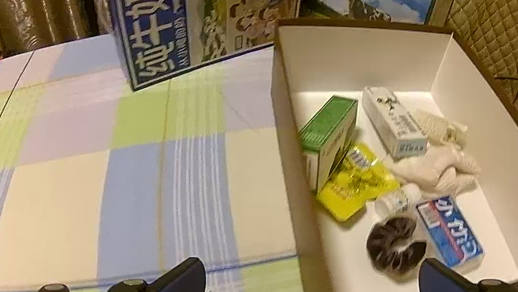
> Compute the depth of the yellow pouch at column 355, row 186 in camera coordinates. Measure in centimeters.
about 39.0 cm
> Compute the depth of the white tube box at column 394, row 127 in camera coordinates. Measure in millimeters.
about 405 mm
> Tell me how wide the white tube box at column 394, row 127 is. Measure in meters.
about 0.048 m
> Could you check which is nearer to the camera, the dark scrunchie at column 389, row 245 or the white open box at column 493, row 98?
the dark scrunchie
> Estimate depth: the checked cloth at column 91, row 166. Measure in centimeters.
about 38.1 cm
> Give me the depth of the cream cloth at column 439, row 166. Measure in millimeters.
about 377 mm
